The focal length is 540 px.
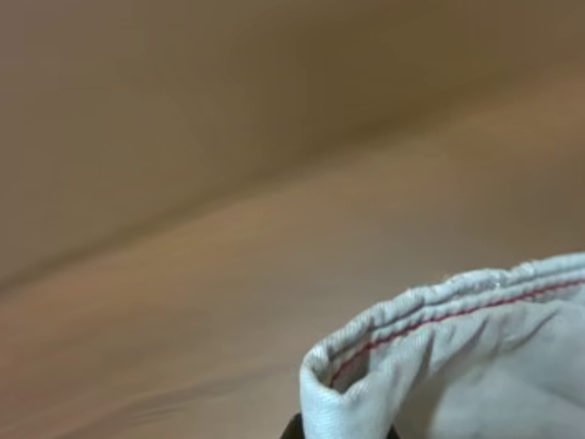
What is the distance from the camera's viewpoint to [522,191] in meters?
0.45

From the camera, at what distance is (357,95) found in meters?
0.45

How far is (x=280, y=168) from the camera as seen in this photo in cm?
50.0

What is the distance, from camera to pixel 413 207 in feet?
1.53

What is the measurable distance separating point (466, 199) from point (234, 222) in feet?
0.70

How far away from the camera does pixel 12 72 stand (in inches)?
14.00

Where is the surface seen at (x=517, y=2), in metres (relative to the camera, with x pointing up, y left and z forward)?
(0.167, -0.173, 0.406)

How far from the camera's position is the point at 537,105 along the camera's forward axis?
1.572 ft

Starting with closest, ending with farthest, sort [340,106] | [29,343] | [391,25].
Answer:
[391,25]
[340,106]
[29,343]

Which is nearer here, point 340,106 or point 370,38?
point 370,38

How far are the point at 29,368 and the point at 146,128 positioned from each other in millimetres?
257

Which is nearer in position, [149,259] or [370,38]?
[370,38]

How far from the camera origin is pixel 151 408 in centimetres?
45.3

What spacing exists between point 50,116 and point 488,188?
1.135ft

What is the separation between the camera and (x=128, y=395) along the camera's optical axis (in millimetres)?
465

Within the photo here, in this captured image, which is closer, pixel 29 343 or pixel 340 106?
pixel 340 106

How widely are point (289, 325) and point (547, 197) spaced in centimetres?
24.3

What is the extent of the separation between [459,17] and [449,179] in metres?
0.14

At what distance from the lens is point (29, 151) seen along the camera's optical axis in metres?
0.41

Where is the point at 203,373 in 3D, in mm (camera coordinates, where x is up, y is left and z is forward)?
(-130, 74, 454)

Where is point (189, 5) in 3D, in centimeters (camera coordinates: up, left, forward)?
(13.2, 6.3, 34.7)

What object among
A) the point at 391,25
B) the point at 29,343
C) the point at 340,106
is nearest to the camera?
the point at 391,25

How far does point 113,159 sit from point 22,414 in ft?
0.80
